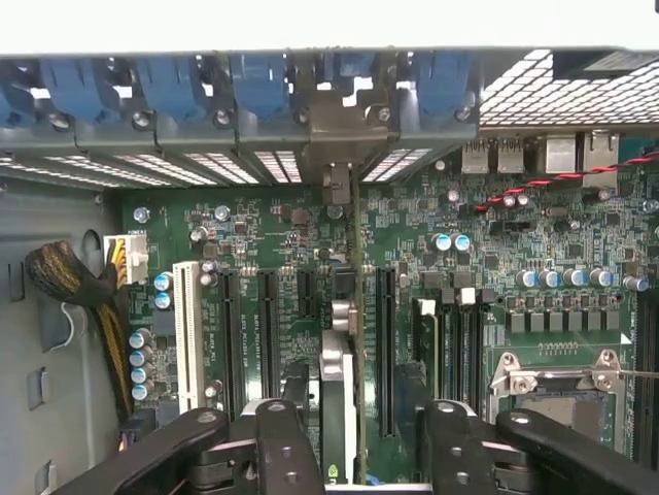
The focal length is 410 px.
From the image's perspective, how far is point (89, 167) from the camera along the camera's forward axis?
138 millimetres

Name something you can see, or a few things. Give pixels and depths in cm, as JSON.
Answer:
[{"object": "blue clips", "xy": [256, 87], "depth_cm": 9.0}, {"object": "gpu", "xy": [345, 340], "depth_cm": 15.9}]

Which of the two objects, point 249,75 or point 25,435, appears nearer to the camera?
point 249,75

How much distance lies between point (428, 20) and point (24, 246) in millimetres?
160

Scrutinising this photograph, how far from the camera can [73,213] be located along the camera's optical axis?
180mm

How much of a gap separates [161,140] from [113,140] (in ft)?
0.039

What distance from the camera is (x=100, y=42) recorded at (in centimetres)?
6.0

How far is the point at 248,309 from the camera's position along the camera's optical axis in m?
0.214

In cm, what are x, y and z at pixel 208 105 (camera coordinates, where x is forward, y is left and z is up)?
(10.0, 3.0, 3.6)

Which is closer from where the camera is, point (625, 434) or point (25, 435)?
point (25, 435)

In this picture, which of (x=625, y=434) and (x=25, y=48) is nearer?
(x=25, y=48)

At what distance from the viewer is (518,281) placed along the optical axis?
21.4 cm

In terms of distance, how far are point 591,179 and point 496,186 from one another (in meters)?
0.043

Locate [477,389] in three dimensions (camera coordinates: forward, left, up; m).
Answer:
(0.216, -0.080, -0.073)

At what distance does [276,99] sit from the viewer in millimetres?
92

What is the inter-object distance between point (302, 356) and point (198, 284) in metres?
0.066

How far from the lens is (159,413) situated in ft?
0.697

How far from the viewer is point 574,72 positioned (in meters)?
0.083
